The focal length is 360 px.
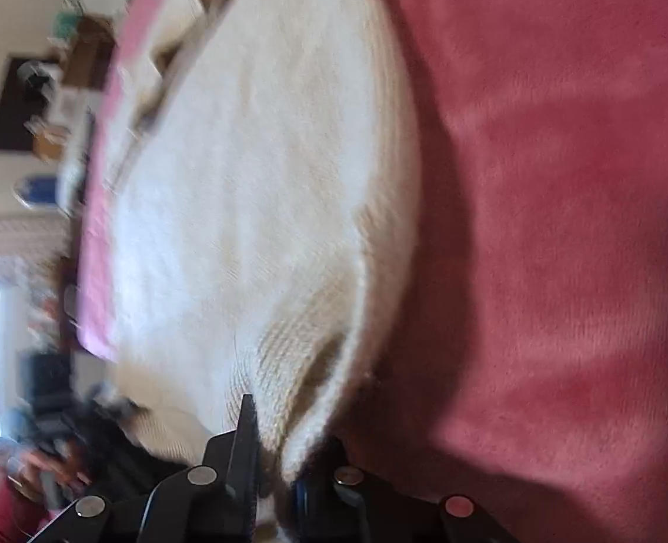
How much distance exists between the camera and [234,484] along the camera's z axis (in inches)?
3.00

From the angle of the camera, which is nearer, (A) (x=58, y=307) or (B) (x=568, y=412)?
(B) (x=568, y=412)

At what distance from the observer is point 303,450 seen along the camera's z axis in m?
0.09

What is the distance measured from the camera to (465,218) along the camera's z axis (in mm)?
105

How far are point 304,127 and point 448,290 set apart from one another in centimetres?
9.6

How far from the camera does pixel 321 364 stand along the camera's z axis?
107 mm

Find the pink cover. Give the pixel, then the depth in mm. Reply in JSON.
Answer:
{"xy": [575, 192], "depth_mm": 77}

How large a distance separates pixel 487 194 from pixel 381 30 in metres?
0.08

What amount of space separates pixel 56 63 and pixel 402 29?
267.9cm

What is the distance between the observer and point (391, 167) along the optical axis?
0.11 metres

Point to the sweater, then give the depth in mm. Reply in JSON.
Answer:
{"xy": [257, 204], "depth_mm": 174}

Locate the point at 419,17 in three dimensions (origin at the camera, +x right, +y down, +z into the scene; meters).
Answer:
(0.036, -0.094, 0.109)

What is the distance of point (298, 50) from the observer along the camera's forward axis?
159 millimetres

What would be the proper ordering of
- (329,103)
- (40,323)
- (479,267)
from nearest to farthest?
(479,267) → (329,103) → (40,323)

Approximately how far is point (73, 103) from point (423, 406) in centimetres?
230.7

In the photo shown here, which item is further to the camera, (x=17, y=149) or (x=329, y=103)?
(x=17, y=149)

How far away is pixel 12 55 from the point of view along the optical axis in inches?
55.33

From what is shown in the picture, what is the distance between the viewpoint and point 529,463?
80 mm

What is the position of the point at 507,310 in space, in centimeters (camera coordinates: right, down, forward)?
(4.9, 1.0, 9.5)
